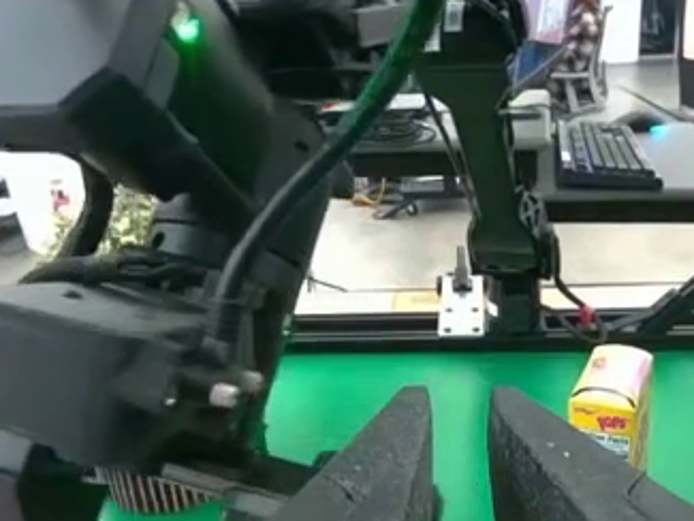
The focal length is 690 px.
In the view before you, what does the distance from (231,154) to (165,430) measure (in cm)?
8.2

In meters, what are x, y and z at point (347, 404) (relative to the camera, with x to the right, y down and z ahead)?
(0.001, 0.137, 0.651)

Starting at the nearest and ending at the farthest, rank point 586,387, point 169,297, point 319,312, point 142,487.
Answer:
point 169,297, point 586,387, point 142,487, point 319,312

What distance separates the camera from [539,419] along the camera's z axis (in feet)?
0.293

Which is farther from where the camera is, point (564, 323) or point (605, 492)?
point (564, 323)

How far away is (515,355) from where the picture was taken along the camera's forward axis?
712 mm

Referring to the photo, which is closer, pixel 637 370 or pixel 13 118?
pixel 13 118

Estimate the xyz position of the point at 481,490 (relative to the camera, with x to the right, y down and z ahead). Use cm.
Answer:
(10.4, 17.6, 51.7)

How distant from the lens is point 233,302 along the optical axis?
0.187 m

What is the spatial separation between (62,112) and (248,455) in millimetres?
116

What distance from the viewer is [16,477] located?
205 mm

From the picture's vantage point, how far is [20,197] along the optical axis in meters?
3.663

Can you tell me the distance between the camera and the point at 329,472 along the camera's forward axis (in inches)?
2.95

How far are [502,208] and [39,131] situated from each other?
1.644 feet

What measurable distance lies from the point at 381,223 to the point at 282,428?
10.507ft

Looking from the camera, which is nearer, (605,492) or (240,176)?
(605,492)

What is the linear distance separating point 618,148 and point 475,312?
2.011 ft

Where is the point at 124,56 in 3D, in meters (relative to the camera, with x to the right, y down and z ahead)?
(-0.050, -0.046, 0.164)

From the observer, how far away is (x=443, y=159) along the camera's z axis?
113.4 centimetres

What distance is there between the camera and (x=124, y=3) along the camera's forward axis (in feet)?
0.544

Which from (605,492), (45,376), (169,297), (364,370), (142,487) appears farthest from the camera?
(364,370)

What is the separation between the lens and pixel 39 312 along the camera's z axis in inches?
6.41

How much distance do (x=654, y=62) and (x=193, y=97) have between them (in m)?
5.767
